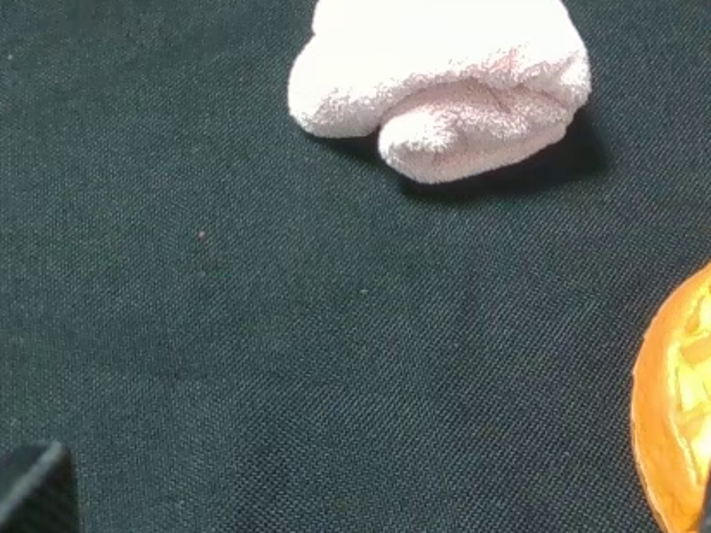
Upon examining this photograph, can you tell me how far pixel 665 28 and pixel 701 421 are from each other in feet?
0.605

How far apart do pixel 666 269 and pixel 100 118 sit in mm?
226

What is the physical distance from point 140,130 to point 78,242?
0.180 feet

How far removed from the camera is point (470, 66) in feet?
1.178

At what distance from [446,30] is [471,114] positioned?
3.1 centimetres

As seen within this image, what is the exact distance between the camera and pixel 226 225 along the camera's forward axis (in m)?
0.394

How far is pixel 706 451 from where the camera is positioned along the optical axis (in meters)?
0.325

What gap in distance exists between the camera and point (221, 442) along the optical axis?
0.351 m

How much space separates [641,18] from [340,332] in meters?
0.192

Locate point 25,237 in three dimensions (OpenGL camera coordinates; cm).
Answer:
(-12.4, 1.1, -39.2)

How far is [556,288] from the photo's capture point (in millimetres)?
380

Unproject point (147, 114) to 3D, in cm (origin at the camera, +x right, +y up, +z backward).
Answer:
(-8.4, 6.1, -42.0)

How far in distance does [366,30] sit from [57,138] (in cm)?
13.2

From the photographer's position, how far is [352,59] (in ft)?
1.238

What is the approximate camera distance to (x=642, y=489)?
1.124ft

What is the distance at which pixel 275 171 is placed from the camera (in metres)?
0.406

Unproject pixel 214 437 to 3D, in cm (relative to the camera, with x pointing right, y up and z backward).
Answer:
(-4.7, -5.7, -35.2)

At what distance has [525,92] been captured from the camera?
37.2 cm
